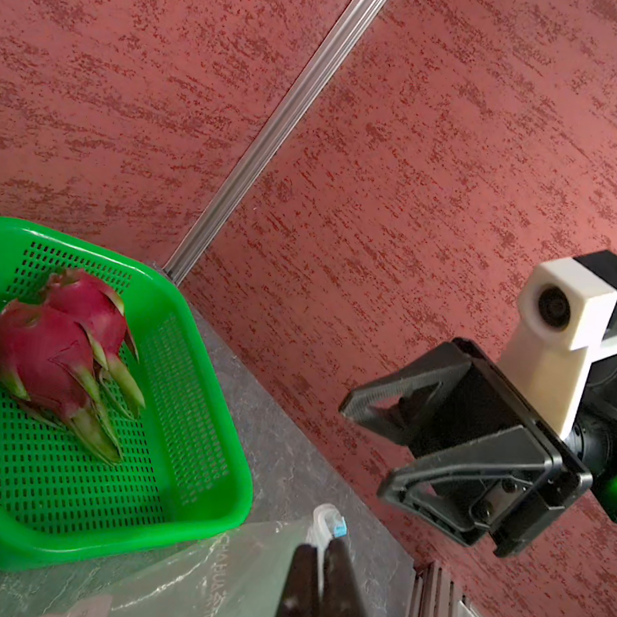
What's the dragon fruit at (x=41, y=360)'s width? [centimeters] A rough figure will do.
around 9 cm
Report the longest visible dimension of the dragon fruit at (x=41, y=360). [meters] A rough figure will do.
around 0.17 m
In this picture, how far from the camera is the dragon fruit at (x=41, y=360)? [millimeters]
around 437 mm
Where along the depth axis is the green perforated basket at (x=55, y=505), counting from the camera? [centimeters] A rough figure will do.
around 43 cm
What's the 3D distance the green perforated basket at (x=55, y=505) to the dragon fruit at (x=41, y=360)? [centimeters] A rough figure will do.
around 13 cm
